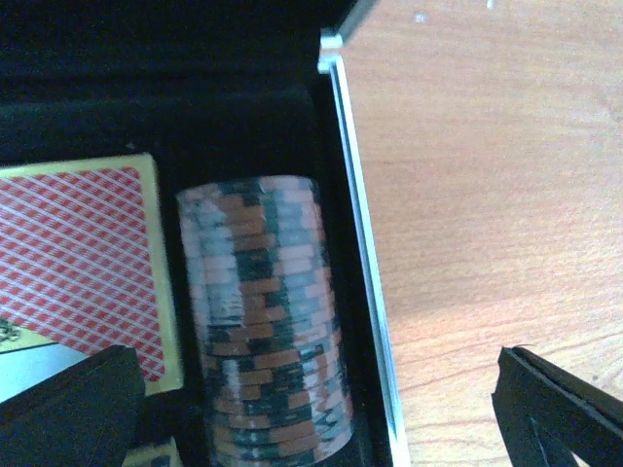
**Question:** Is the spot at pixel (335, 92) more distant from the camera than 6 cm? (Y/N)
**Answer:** Y.

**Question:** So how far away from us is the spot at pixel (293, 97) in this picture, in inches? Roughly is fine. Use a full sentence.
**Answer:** The camera sees the spot at pixel (293, 97) at a depth of 4 in.

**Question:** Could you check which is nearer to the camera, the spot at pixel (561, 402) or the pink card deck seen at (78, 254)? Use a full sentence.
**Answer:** Measured from the camera, the closer of the spot at pixel (561, 402) and the pink card deck seen at (78, 254) is the spot at pixel (561, 402).

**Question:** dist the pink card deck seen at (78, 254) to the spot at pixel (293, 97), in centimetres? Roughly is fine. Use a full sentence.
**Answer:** The segment joining the pink card deck seen at (78, 254) and the spot at pixel (293, 97) has a length of 7 cm.

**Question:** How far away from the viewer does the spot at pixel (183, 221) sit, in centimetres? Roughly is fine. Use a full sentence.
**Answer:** The spot at pixel (183, 221) lies at roughly 10 cm from the camera.

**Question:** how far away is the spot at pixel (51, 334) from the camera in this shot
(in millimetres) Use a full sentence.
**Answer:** The z-distance from the camera to the spot at pixel (51, 334) is 92 mm.

